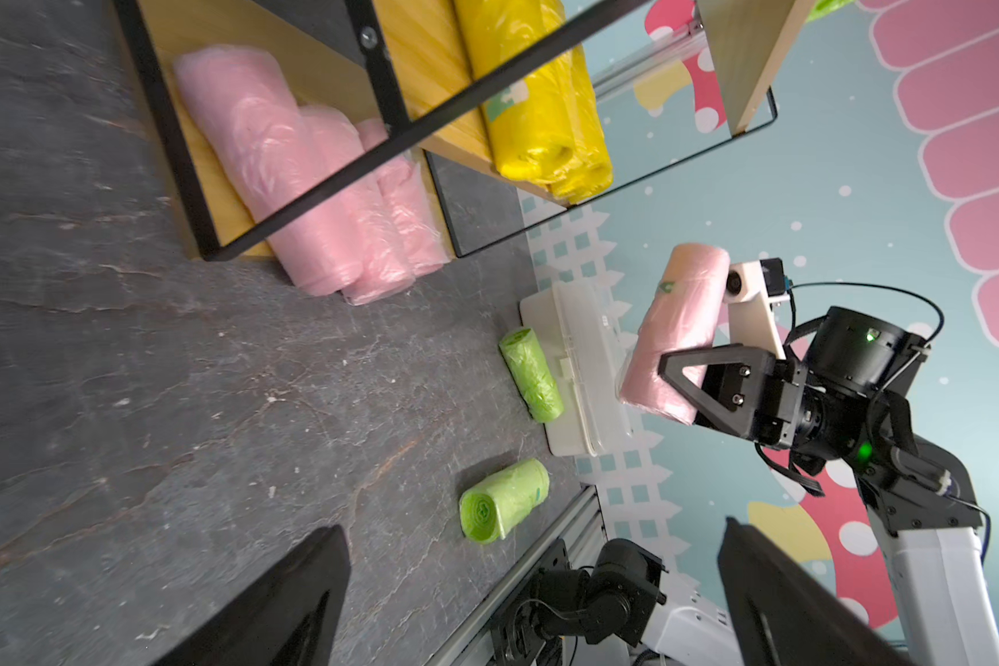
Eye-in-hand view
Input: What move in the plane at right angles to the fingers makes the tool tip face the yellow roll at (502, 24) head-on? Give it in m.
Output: 0.014 left, 0.135 up
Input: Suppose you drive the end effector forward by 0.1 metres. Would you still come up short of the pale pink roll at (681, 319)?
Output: Yes.
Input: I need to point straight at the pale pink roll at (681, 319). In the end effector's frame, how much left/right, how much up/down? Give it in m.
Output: 0.123 right, 0.041 down
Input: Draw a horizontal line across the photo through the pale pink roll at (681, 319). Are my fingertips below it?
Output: Yes.
